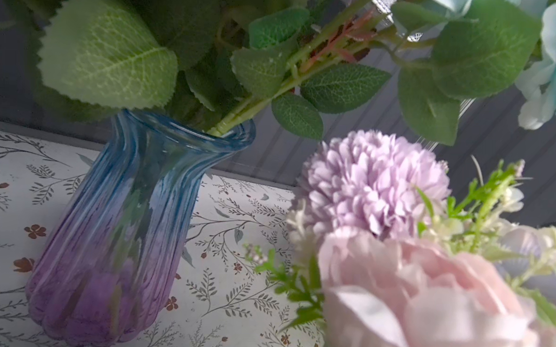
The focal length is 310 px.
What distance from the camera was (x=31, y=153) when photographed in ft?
1.40

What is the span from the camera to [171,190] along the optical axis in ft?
0.79

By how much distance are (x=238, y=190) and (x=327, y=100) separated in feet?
1.33

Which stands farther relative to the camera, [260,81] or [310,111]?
[310,111]

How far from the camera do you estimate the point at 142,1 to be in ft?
0.47

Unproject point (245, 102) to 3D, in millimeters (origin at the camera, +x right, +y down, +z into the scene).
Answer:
(-18, -39, 201)

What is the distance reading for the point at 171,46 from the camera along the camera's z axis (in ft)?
0.51

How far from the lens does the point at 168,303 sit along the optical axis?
353 millimetres

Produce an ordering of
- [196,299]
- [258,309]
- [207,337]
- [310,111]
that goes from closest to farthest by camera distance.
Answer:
[310,111] → [207,337] → [196,299] → [258,309]

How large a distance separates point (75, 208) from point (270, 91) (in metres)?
0.18

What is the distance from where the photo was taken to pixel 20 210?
36.3 centimetres

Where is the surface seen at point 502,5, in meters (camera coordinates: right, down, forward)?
(0.079, -0.055, 0.105)

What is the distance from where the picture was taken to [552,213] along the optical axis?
1.885 feet

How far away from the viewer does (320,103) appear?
19.9cm

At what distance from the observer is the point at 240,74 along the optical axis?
14.8cm

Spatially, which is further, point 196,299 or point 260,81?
point 196,299

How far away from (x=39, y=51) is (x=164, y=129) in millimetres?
85

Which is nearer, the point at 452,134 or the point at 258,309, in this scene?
the point at 452,134

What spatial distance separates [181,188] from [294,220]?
163mm

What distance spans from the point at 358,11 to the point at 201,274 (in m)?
0.34

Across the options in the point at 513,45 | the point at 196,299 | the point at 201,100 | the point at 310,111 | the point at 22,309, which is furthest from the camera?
the point at 196,299

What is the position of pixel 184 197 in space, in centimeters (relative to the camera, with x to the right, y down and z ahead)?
(-6.8, 1.8, 25.2)

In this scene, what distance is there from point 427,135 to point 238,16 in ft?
0.35
